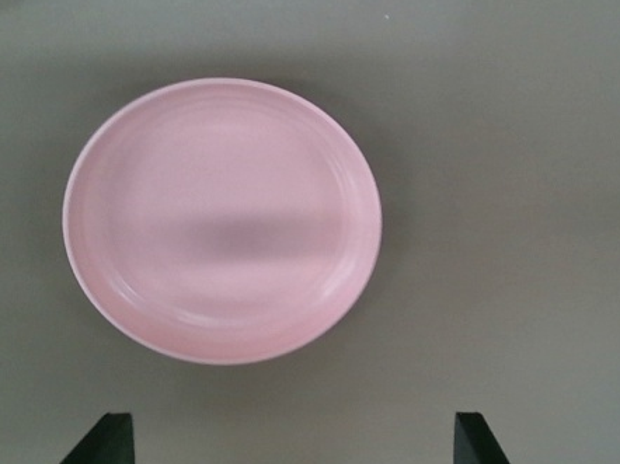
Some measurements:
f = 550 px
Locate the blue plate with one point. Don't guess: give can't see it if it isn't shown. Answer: can't see it
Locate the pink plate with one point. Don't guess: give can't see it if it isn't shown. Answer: 222,220
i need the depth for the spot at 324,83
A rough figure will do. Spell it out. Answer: thirty-four centimetres
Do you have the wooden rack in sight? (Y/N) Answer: N
